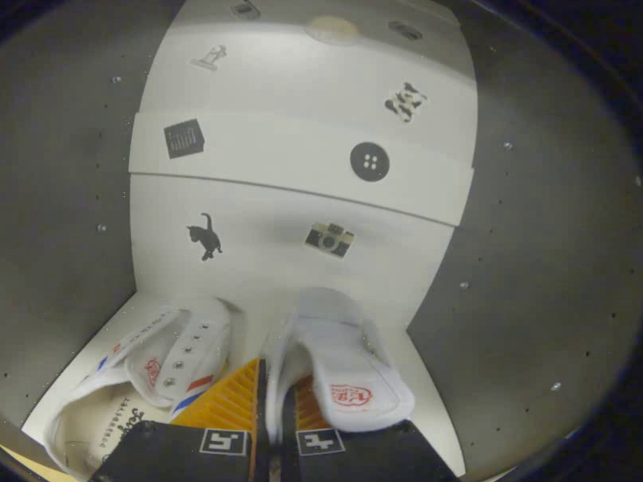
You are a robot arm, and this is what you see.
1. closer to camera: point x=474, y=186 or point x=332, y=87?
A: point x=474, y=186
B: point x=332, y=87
B
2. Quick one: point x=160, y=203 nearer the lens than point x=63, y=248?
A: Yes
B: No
B
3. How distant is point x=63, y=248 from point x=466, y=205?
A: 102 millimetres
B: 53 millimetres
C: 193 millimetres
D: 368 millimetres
D
